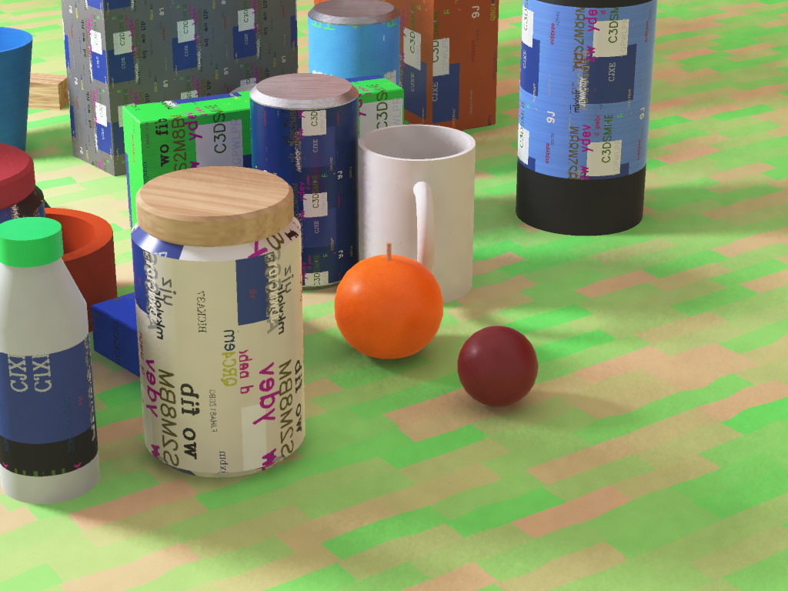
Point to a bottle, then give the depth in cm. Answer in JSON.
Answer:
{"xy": [44, 369], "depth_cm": 75.4}

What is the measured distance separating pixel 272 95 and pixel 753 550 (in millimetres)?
405

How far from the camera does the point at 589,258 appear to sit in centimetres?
106.7

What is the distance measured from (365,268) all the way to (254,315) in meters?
0.150

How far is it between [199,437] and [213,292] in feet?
0.251

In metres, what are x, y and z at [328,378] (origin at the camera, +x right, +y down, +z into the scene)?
(-0.036, 0.046, 0.906)

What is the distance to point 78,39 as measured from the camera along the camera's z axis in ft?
3.940

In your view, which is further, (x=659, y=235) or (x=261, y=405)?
(x=659, y=235)

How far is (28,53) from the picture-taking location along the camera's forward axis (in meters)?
1.227

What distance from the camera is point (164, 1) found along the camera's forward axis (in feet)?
3.909

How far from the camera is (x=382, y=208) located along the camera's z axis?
978 millimetres

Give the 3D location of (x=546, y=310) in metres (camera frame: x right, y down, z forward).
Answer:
(0.092, 0.009, 0.991)

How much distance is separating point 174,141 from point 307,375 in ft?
0.699

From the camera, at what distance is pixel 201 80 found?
1234 millimetres

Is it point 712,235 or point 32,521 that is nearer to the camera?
point 32,521

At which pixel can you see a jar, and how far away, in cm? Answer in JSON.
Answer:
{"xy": [219, 319], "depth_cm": 76.5}

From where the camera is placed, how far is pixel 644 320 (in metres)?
0.978

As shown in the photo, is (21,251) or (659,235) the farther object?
(659,235)

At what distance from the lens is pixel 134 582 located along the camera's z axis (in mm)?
720
